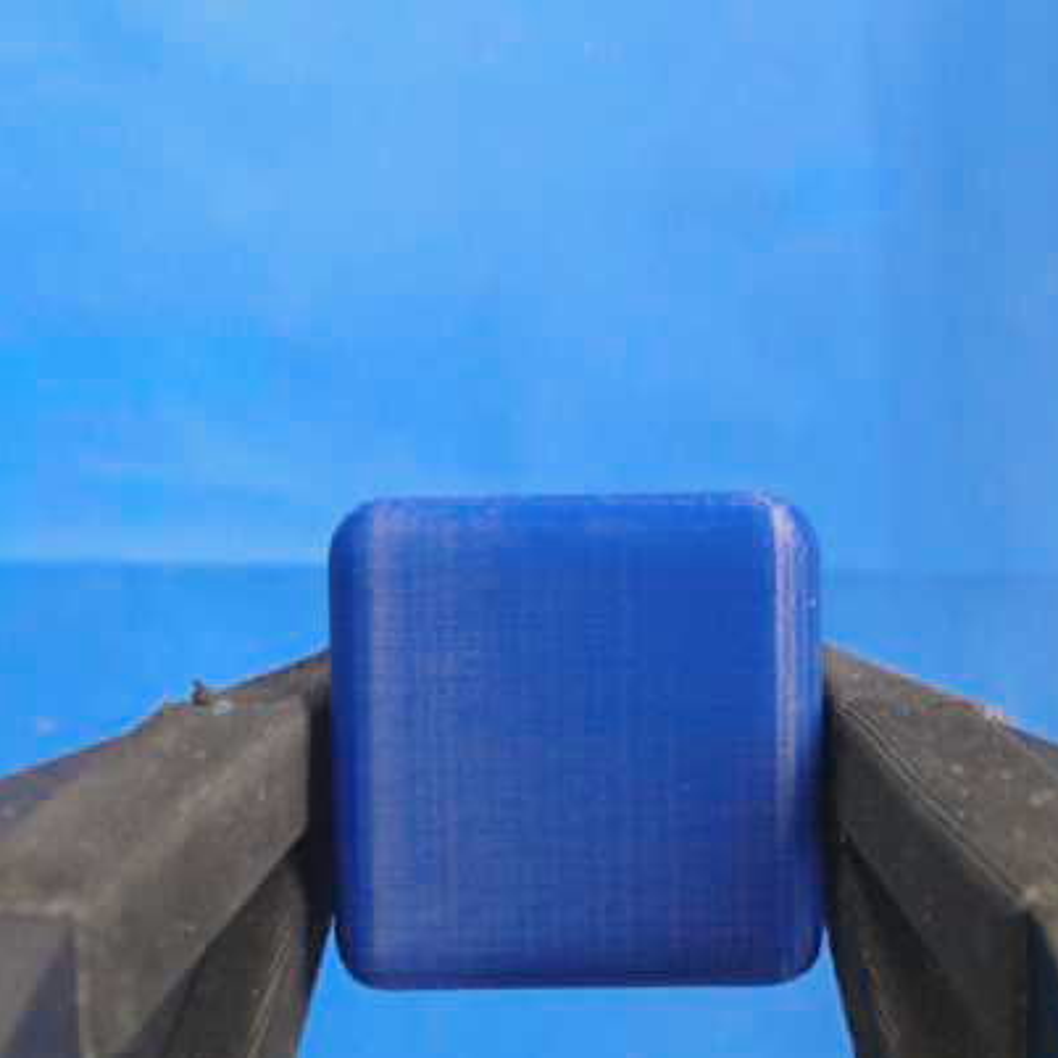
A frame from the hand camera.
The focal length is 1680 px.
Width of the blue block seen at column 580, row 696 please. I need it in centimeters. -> 4.0 cm
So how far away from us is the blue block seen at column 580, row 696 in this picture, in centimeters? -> 13.7 cm
